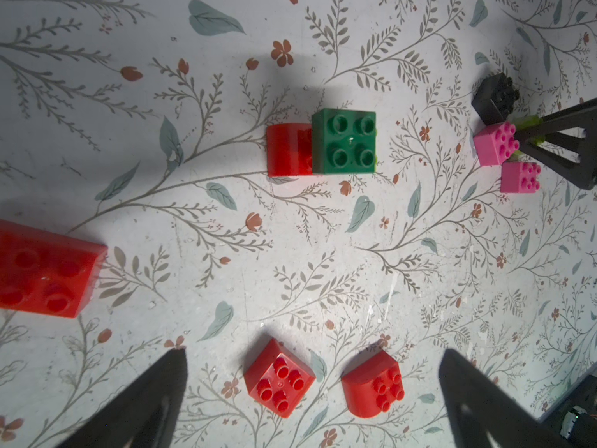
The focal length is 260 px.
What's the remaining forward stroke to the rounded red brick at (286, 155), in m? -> 0.104 m
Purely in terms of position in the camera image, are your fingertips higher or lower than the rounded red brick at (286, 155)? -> Lower
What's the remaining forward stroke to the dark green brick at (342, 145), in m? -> 0.079 m
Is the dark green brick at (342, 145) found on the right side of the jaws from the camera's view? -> Yep
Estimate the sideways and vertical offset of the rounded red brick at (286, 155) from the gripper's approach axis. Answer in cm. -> 1.5 cm left; 4.3 cm up
